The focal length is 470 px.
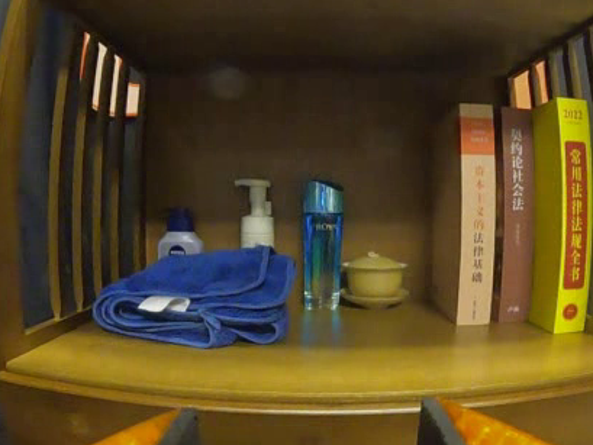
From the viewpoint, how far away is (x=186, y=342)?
1.382 ft

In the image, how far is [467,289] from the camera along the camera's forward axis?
19.62 inches

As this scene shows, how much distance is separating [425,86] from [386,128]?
100 millimetres

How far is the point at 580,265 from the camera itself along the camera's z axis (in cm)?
42.7

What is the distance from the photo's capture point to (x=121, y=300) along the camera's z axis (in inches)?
16.79

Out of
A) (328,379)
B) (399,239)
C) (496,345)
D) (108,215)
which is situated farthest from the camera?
(399,239)

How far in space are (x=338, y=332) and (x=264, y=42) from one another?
0.402m

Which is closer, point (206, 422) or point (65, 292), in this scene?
point (206, 422)

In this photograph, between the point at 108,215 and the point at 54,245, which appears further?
the point at 108,215

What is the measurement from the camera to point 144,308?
16.28 inches

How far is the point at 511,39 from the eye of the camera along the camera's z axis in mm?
491

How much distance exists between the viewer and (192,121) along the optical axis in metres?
0.683

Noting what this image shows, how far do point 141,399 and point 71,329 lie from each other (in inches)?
7.27

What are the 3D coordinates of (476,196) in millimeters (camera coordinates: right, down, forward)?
(197, -33, 495)

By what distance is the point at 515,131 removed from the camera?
497 mm

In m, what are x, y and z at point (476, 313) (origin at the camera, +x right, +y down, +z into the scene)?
(0.201, 0.117, 0.497)

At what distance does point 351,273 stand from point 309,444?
33.2 centimetres

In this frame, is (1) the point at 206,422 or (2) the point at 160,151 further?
(2) the point at 160,151

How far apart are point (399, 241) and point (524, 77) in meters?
0.342

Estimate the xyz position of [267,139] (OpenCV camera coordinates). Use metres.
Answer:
(-0.042, -0.138, 0.681)

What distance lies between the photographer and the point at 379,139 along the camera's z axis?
0.677m

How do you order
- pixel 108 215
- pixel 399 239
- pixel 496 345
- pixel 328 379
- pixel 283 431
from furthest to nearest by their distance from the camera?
pixel 399 239
pixel 108 215
pixel 496 345
pixel 328 379
pixel 283 431

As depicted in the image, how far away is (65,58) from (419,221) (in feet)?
1.729
